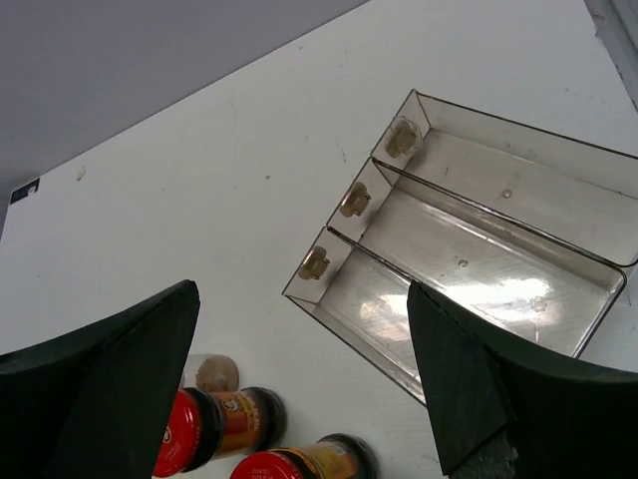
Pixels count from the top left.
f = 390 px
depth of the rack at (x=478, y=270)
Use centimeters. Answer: Roughly 36.1 cm from the viewpoint.
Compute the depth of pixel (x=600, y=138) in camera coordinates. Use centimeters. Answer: 34.5 cm.
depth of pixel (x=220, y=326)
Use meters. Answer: Estimated at 0.488 m.
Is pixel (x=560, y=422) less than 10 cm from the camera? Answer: Yes.
